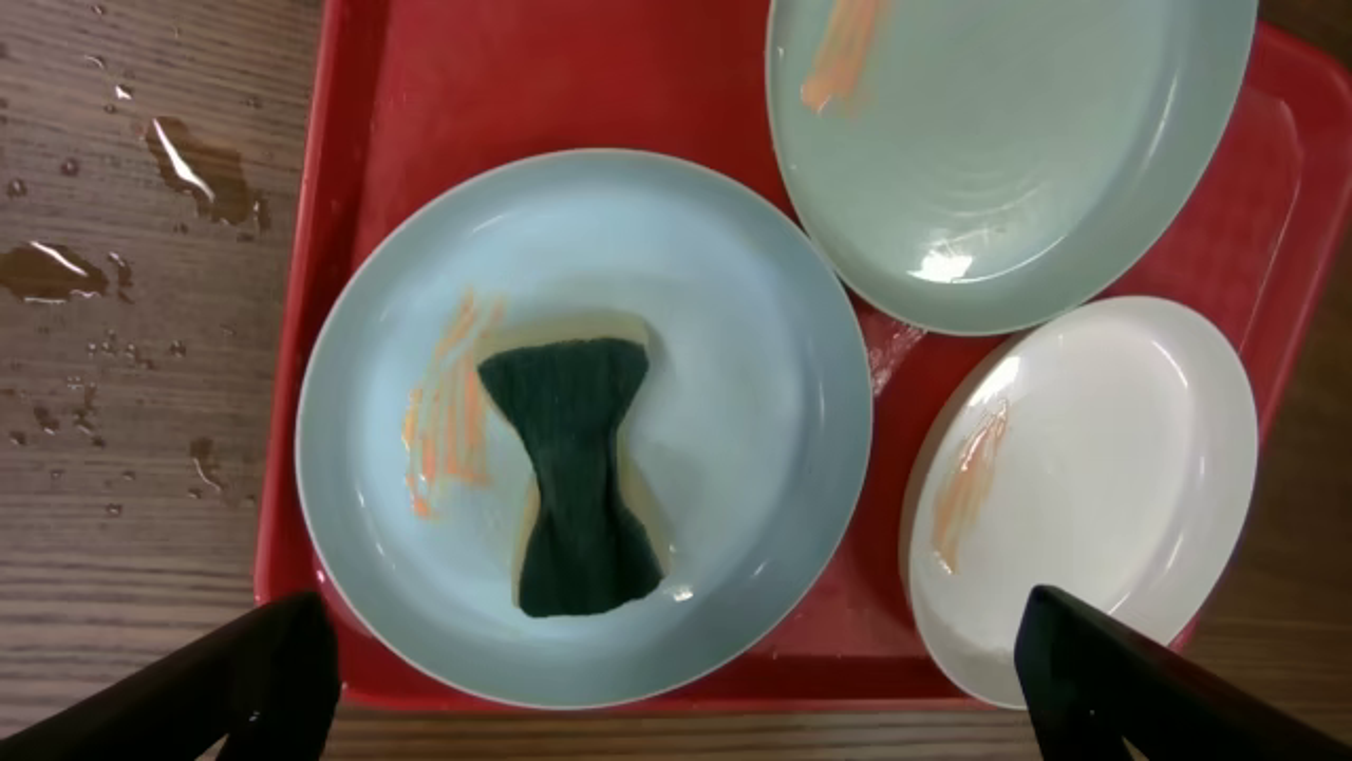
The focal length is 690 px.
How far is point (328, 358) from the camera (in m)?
0.195
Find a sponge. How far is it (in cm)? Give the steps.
Position in the image: (560, 370)
Opposite edges: (560, 324), (584, 613)
Apparent size = √((584 − 560)² + (613 − 324)²) = 290 px
Physical size ≈ 9.1 cm
Distance = focal length × physical size / apparent size = 690 × 9.1 / 290 = 21.7 cm
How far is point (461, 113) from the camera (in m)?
0.204
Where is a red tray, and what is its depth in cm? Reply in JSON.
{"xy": [467, 85], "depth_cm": 20.2}
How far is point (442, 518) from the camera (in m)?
0.226
